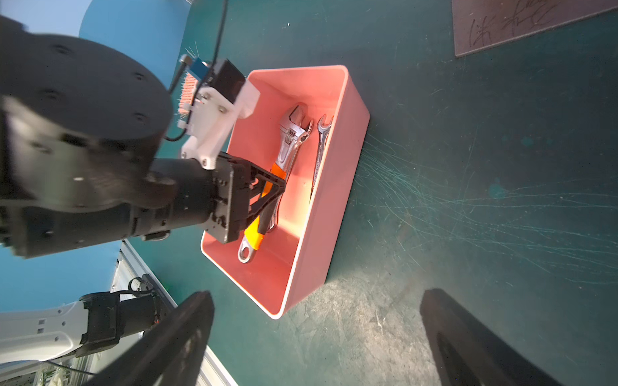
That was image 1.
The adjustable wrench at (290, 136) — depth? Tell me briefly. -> That's 32.3 centimetres.
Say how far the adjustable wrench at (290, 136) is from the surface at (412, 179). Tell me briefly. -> I get 17.3 centimetres.
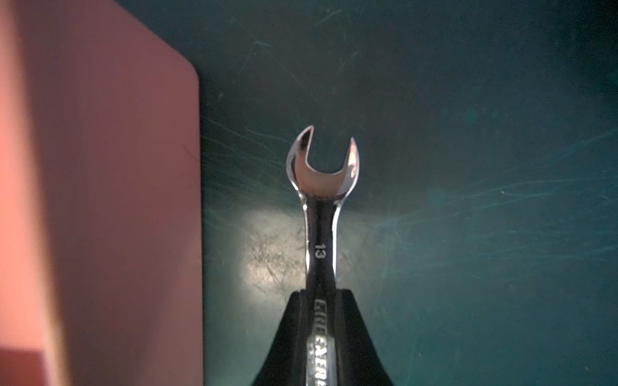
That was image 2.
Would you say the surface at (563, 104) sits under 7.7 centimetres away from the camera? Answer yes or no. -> no
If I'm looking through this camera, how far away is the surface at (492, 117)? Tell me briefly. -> Around 12.3 centimetres.
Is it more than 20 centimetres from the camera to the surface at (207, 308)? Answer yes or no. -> no
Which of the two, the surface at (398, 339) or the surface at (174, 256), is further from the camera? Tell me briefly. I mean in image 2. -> The surface at (398, 339) lies farther out.
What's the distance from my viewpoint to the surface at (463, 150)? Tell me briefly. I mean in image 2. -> Somewhere near 12.8 centimetres.
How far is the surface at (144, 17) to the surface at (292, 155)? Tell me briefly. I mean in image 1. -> 68.2 centimetres
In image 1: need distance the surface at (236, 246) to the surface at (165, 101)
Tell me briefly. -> Roughly 22.4 centimetres.
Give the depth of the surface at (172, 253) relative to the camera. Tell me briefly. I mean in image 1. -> The surface at (172, 253) sits about 51.1 centimetres away.
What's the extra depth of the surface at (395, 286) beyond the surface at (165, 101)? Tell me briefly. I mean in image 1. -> Around 11.0 centimetres, I think.
